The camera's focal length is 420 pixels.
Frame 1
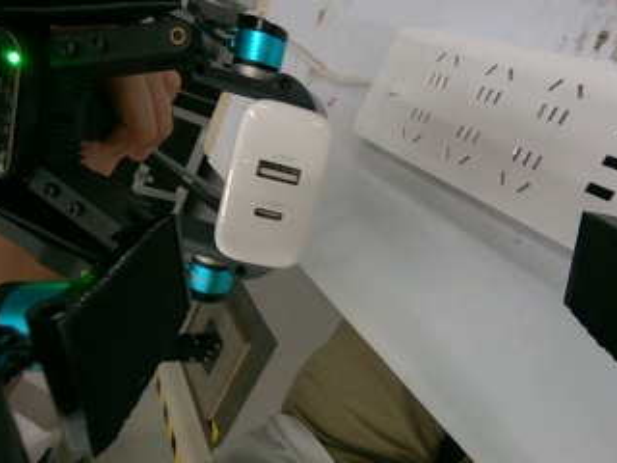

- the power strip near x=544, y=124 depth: 20.9 cm
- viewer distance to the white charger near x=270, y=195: 12.2 cm
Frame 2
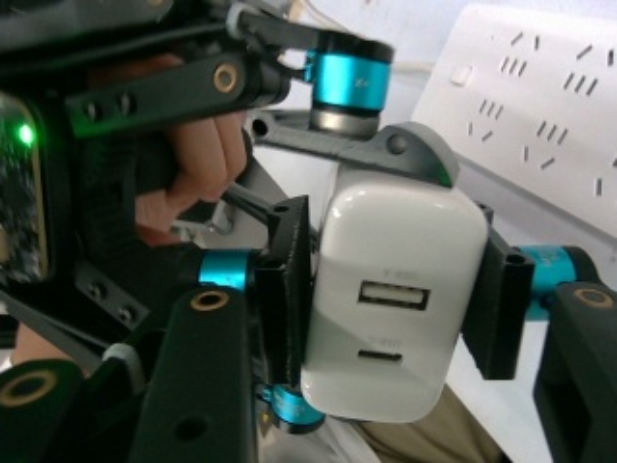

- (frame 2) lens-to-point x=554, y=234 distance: 22.0 cm
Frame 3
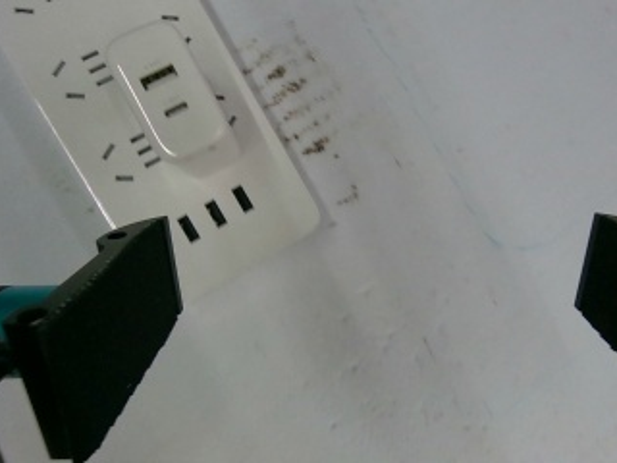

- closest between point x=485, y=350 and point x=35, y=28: Point x=35, y=28
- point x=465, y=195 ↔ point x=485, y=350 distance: 9.1 cm
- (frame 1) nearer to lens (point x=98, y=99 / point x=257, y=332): Point x=98, y=99
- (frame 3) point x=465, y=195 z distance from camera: 24.1 cm
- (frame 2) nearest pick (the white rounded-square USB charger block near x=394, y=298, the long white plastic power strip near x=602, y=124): The white rounded-square USB charger block
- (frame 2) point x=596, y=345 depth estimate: 6.8 cm
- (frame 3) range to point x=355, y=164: 23.4 cm
